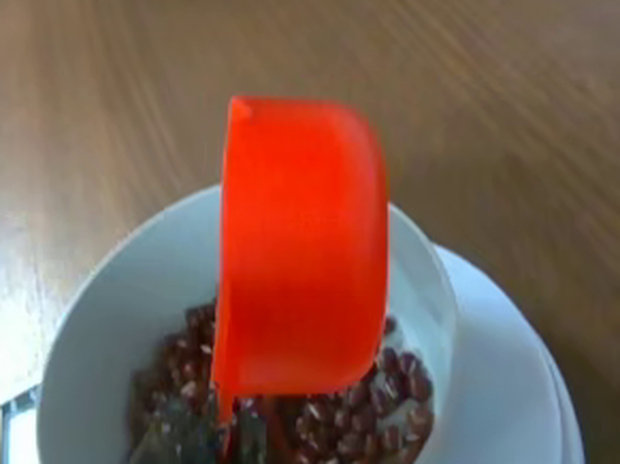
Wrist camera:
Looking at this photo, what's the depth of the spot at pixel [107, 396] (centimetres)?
It's roughly 21.2 cm from the lens.
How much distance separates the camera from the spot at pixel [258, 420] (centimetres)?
8.7 cm or so.
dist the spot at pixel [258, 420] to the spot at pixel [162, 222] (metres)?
Straight line: 0.146 m.
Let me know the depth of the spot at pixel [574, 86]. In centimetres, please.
About 32.3 cm.
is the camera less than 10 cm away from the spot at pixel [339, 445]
No
